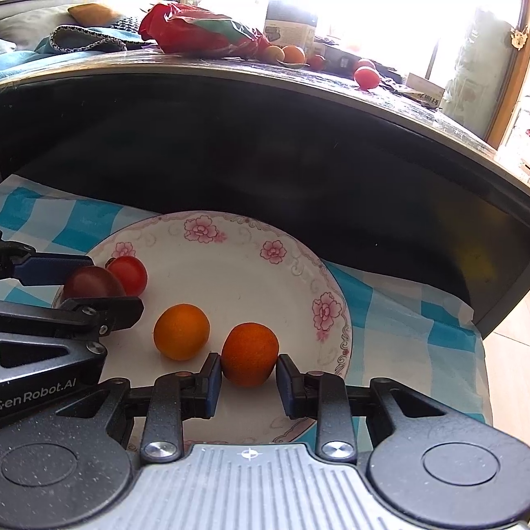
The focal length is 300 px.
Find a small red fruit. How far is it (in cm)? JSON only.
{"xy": [129, 274], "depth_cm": 17.9}
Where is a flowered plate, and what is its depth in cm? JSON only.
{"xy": [209, 241], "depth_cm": 23.2}
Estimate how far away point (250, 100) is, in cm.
16.7
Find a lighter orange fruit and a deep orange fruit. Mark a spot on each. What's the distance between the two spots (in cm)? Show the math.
Lighter orange fruit: pixel (182, 332), depth: about 16.3 cm
Deep orange fruit: pixel (250, 354), depth: about 13.3 cm
Offset in the image plane: about 3.8 cm
Depth offset = 16.3 - 13.3 = 3.0 cm
Straight-line distance = sqrt(offset in the image plane^2 + depth offset^2) = sqrt(3.8^2 + 3.0^2) = 4.8 cm
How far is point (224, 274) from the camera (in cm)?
22.0
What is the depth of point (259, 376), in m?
0.134
